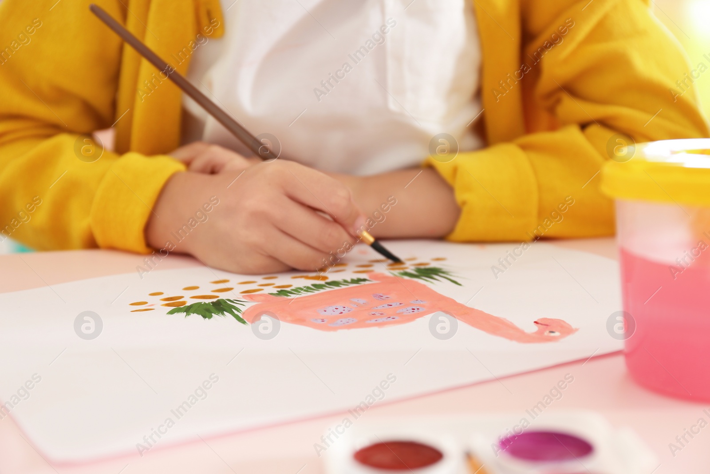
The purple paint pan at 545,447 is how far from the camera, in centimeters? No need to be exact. Approx. 26 centimeters
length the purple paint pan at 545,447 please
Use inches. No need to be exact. Approx. 1 inch
